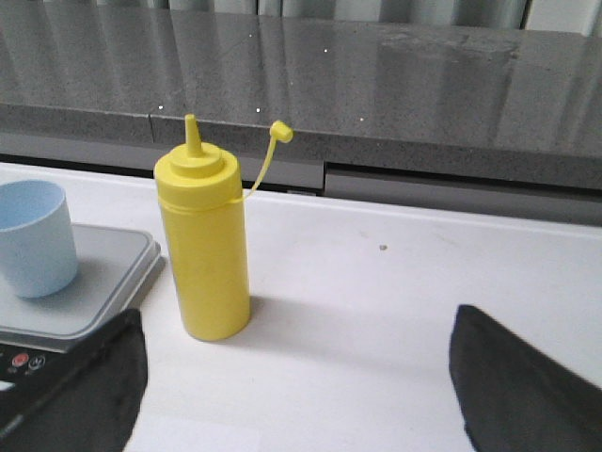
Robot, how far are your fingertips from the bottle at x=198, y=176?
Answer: The bottle is 8.9 inches away.
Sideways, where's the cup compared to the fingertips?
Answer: Probably 8.4 inches to the left.
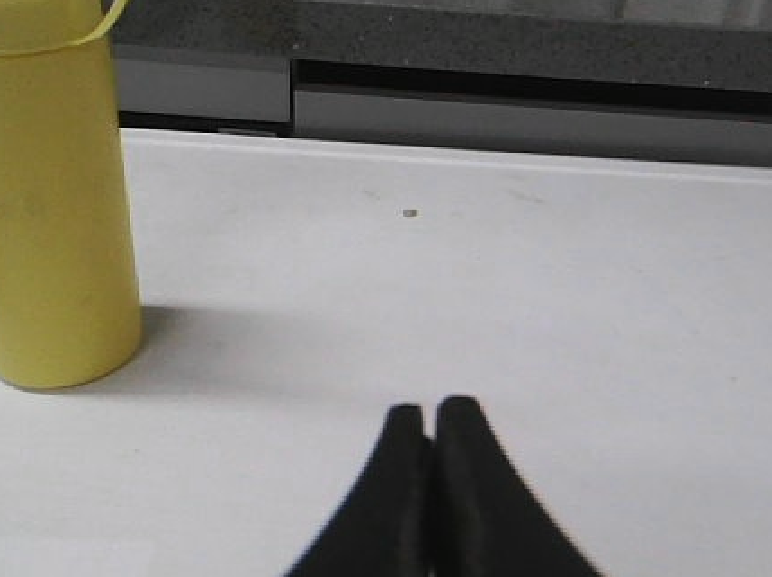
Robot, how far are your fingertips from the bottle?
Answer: The bottle is 9.6 inches away.
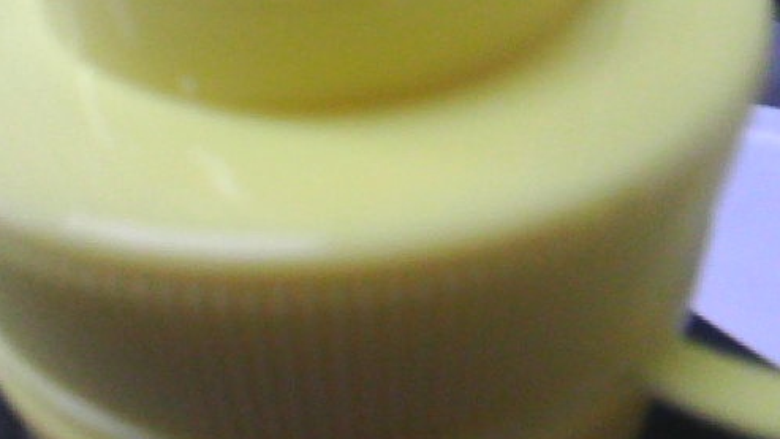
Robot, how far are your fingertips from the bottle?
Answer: The bottle is 3.2 inches away.
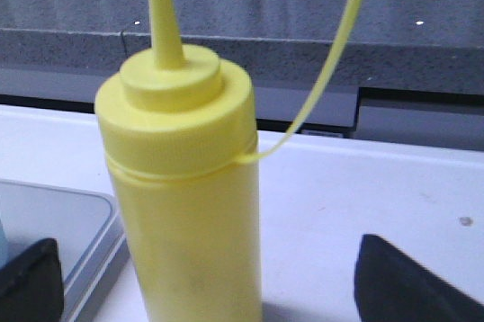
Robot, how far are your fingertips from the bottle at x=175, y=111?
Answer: The bottle is 2.3 inches away.
